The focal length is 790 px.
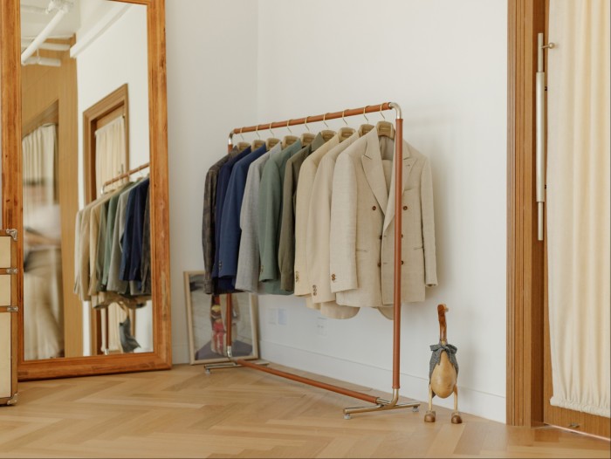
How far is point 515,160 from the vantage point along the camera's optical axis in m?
3.37

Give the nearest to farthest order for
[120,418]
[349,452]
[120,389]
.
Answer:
[349,452]
[120,418]
[120,389]

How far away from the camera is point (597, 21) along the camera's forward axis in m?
3.05

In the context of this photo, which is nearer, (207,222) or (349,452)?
(349,452)

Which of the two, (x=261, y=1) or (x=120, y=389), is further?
(x=261, y=1)

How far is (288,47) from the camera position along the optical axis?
4.95 m

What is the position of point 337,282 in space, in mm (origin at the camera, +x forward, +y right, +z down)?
(3551, 144, 239)

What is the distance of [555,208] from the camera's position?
3.21 metres

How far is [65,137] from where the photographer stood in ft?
14.6

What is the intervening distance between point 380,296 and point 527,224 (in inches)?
28.9

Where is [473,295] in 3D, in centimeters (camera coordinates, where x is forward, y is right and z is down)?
(359, 77, 30)

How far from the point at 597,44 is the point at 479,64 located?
62 centimetres

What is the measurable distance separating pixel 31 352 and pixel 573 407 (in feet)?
9.50

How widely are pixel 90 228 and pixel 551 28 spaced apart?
107 inches

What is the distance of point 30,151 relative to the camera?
4422mm

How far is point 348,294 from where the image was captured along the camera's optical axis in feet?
11.7

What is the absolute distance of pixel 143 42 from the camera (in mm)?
4820

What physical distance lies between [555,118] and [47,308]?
2.87 meters

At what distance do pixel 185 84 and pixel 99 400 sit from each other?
6.93ft

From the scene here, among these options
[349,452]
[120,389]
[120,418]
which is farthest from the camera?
[120,389]

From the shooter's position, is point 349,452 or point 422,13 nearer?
point 349,452

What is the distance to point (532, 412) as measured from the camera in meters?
3.34

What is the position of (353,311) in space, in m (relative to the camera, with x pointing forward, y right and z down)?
(3.71, 0.22, 0.39)
